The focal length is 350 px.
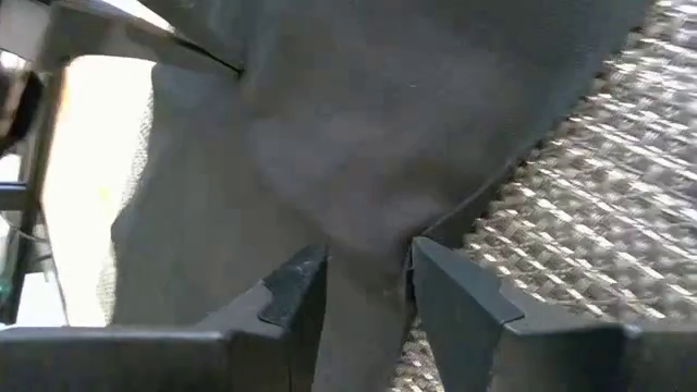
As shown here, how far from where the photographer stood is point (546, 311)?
0.063 metres

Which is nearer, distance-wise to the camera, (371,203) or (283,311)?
(283,311)

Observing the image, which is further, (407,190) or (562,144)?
(407,190)

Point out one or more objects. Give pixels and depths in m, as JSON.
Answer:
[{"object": "napkin", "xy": [365, 256], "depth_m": 0.131}, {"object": "placemat", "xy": [589, 218], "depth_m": 0.089}]

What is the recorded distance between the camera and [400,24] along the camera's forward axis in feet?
0.411

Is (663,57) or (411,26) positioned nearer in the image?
(663,57)

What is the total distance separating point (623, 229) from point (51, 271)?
613mm

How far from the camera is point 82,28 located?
143mm

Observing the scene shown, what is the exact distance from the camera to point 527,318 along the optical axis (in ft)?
0.198

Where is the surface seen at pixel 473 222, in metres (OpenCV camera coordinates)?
(0.038, 0.008, 0.108)

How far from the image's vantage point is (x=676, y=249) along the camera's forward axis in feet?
0.257

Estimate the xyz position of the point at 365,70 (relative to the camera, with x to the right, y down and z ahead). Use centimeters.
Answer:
(0.7, -4.8, 13.5)

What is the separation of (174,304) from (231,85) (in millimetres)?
146

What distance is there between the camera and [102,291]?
1.093ft

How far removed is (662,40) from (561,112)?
0.024 meters

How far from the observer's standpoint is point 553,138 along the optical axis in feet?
0.310

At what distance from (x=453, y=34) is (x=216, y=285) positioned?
172 mm

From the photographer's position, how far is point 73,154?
41.0 cm
